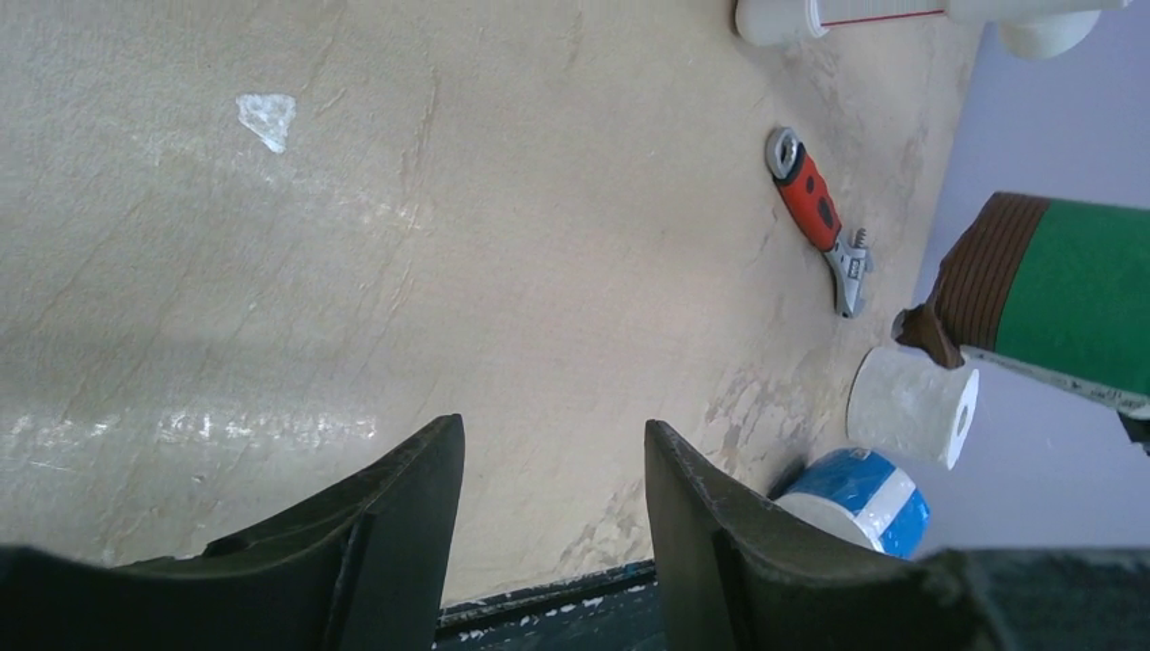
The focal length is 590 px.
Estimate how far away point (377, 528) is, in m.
0.081
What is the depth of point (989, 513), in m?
0.706
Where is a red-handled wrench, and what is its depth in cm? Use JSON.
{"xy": [800, 183], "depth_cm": 41.5}
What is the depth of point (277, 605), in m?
0.055
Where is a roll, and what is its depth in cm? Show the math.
Pixel: (856, 498)
Opposite edges: (807, 470), (925, 529)
Size in pixels = sqrt((925 - 807)^2 + (529 - 470)^2) = 132 px
Physical size: about 10.8 cm
Depth = focal length * physical size / size in pixels = 590 * 10.8 / 132 = 48.3 cm
